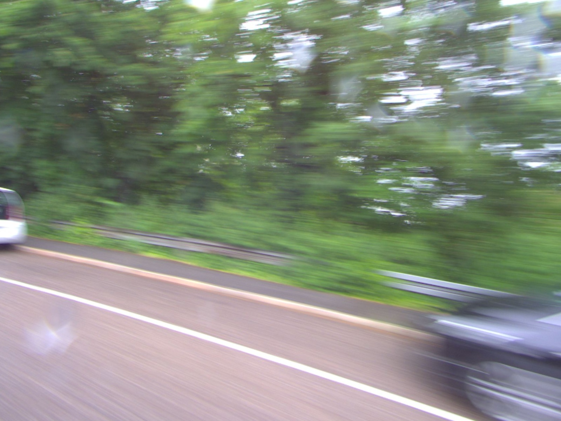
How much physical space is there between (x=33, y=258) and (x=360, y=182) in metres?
7.56

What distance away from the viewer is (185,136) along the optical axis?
10.2 meters

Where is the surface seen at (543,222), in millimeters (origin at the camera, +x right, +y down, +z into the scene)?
(4452, 210, 6143)

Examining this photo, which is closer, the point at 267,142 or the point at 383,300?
the point at 383,300

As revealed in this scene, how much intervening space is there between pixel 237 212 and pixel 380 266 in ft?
14.0

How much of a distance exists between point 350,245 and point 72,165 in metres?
9.75

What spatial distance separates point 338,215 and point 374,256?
3385 mm

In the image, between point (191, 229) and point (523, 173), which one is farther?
point (191, 229)

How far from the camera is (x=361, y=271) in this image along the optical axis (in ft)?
22.4

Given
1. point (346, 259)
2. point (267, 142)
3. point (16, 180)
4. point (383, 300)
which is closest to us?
point (383, 300)

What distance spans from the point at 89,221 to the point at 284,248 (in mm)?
6474

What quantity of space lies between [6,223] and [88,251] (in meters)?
1.78

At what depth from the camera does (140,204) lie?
12.7 metres

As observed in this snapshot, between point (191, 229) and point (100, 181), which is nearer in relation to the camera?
point (191, 229)

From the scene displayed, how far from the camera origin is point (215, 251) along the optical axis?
8.43m

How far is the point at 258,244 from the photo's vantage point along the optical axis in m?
8.09

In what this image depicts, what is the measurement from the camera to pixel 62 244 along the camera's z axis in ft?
29.5

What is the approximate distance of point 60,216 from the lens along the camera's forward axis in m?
10.3

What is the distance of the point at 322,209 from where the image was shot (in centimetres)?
1092

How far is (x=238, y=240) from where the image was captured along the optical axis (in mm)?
8552

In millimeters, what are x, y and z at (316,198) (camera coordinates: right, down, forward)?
(1099, -364, 10710)

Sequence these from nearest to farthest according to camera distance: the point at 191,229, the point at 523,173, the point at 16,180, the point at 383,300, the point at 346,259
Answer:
1. the point at 383,300
2. the point at 346,259
3. the point at 523,173
4. the point at 191,229
5. the point at 16,180

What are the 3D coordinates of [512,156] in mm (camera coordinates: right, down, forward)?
(4939, -1094, 7729)
